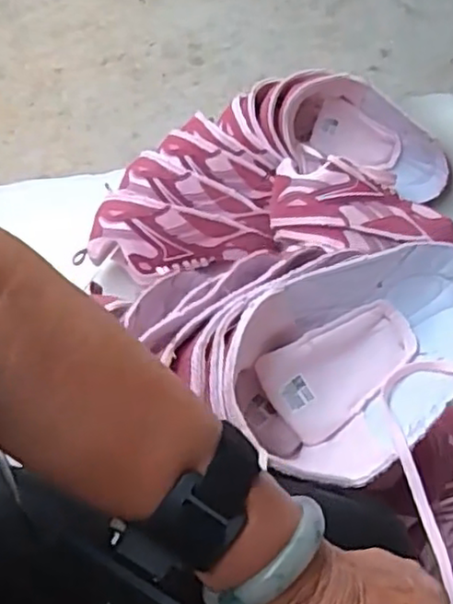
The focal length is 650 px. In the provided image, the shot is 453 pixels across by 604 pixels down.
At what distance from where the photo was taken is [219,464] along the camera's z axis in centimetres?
28.6

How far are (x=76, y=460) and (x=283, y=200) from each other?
61.5 cm

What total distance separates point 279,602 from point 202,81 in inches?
43.19

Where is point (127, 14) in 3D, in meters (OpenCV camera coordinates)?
(-0.200, -0.602, 1.380)

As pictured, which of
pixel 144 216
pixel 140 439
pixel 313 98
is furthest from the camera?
pixel 313 98

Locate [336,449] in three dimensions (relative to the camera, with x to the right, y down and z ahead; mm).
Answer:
(90, 117, 516)

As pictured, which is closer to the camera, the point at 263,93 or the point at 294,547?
the point at 294,547

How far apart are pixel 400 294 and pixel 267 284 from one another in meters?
0.121

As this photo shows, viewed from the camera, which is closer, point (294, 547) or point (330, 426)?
point (294, 547)

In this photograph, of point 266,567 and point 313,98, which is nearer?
point 266,567

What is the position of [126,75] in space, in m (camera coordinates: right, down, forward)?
(-0.184, -0.431, 1.260)

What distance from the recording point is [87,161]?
44.21 inches

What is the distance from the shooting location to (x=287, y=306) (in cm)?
51.4

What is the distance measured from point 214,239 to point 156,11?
72.6 cm

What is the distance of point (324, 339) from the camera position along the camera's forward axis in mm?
533

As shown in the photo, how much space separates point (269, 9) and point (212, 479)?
4.076 feet

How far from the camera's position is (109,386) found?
0.267m

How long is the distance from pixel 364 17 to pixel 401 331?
930 mm

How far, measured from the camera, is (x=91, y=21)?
1357mm

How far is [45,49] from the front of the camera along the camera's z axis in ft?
4.361

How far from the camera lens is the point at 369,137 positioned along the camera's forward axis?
36.54 inches

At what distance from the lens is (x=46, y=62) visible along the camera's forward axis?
129.5cm

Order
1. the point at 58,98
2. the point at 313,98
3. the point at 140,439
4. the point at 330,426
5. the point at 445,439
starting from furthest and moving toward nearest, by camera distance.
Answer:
the point at 58,98 > the point at 313,98 > the point at 445,439 > the point at 330,426 > the point at 140,439
